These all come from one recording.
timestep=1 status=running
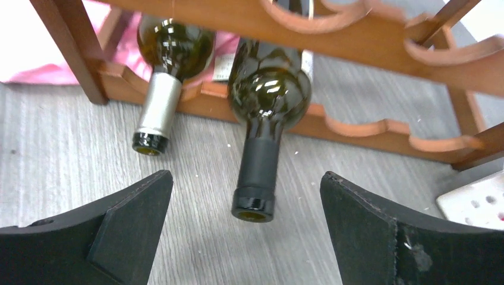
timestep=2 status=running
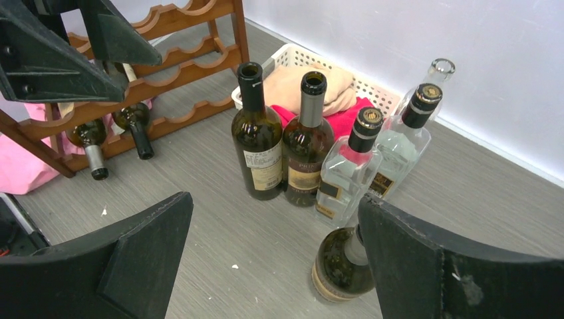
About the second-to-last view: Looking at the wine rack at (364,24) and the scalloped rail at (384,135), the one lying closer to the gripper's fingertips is the wine rack.
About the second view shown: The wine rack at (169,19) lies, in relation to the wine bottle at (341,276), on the left side of it in the image.
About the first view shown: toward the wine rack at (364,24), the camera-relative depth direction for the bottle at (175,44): closer
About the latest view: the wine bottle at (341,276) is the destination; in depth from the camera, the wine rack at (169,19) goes closer
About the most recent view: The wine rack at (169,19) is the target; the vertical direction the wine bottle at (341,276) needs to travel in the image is up.
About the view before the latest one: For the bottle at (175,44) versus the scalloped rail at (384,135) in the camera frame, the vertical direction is up.
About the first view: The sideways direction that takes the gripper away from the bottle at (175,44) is right.
